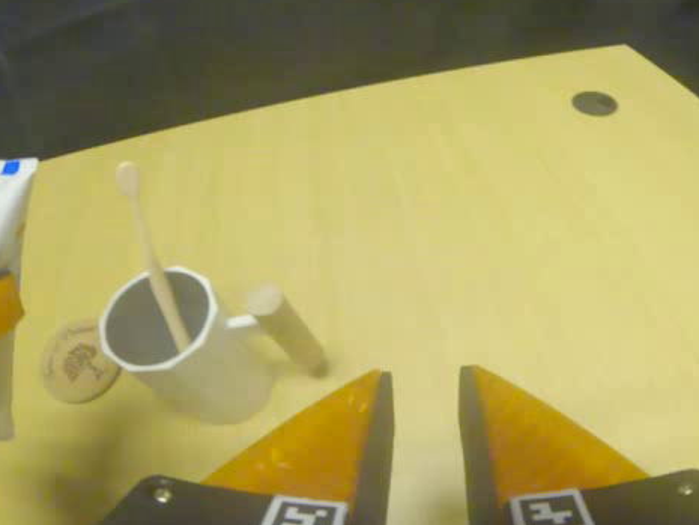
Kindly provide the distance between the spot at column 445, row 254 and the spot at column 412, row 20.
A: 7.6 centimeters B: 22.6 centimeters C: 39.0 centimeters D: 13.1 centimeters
C
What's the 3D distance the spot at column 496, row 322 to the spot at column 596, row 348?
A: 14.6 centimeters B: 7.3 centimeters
B
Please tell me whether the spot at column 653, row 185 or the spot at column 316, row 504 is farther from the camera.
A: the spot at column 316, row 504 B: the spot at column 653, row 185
B
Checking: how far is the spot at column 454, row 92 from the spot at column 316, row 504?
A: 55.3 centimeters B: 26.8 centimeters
A
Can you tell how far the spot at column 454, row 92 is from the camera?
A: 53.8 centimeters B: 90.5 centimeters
A
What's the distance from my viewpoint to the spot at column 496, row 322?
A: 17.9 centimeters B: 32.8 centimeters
B
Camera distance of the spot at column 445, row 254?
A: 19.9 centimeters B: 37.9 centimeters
B
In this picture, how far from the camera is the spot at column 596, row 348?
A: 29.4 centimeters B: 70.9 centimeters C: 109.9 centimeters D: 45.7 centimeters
A
